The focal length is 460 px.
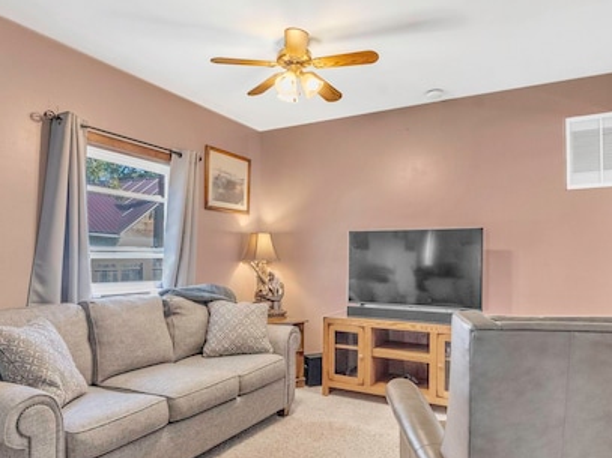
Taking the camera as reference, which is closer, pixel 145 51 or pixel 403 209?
pixel 145 51

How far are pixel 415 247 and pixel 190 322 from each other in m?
1.91

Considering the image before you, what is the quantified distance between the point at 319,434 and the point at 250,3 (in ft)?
8.65

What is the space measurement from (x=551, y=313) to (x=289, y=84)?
8.72 feet

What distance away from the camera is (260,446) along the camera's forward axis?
2.75 metres

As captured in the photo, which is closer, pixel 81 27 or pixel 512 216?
pixel 81 27

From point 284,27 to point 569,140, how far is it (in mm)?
2377

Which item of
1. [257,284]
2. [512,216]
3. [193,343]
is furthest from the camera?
[257,284]

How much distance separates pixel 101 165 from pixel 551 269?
3535mm

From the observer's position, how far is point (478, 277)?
140 inches

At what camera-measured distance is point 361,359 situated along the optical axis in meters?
3.76

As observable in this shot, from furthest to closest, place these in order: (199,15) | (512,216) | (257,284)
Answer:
(257,284), (512,216), (199,15)

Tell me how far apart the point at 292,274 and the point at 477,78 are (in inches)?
94.8

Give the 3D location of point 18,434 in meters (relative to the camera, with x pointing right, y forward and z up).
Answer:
(-1.07, 1.62, -0.77)

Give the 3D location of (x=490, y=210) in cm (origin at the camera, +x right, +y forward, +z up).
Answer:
(152, 386, 14)

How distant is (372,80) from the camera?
11.8 feet

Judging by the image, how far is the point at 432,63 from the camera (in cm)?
329

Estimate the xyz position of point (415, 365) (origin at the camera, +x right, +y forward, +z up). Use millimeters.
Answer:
(934, 3883, -1176)

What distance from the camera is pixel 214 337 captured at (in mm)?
3209

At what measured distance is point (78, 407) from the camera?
2.04 meters

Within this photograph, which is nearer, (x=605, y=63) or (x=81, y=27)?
(x=81, y=27)

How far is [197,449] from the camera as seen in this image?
246 centimetres

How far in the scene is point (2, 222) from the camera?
2609mm
